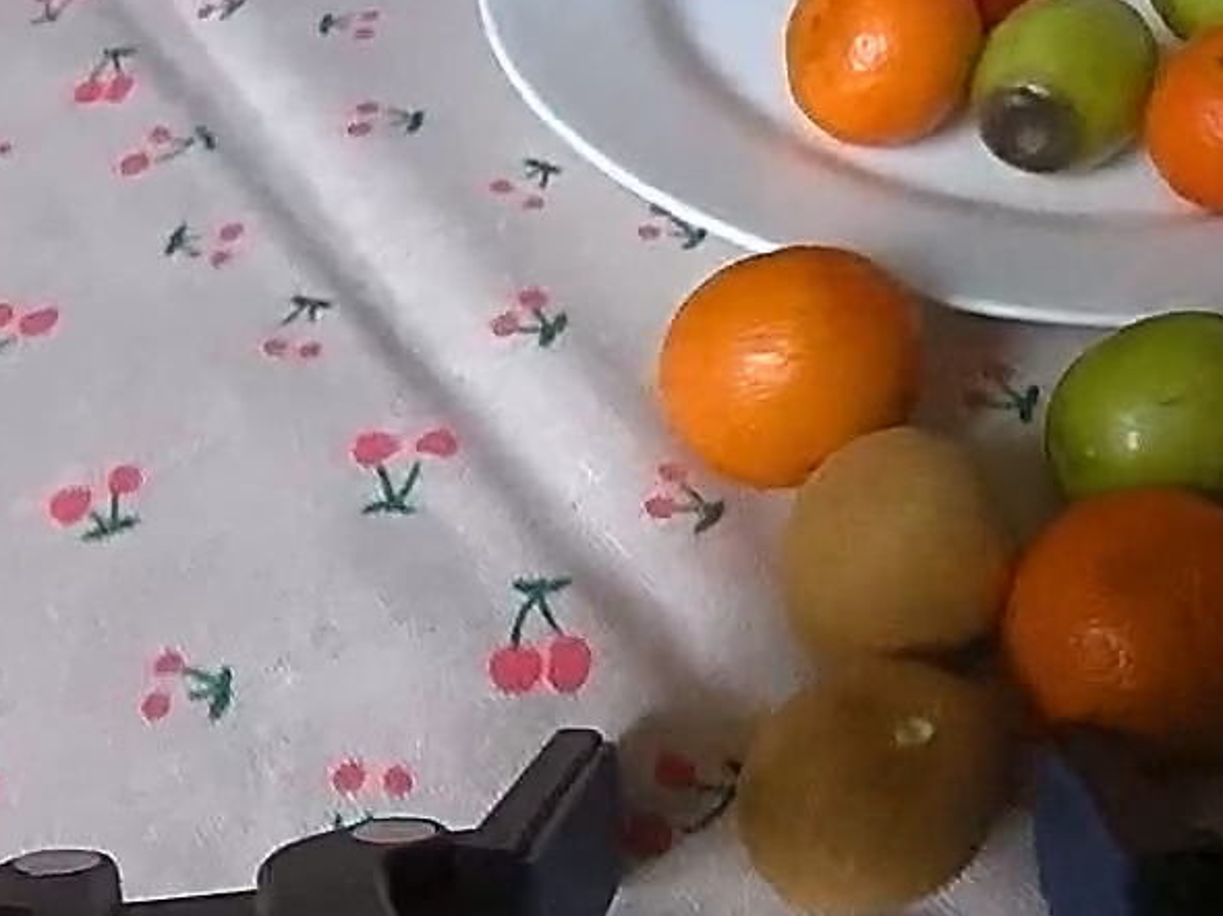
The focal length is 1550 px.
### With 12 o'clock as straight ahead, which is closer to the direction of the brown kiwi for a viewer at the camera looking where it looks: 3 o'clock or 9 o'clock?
3 o'clock

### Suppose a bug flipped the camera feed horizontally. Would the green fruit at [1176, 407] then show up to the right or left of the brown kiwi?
left

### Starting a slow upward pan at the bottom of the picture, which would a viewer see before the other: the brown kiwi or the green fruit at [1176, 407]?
the brown kiwi

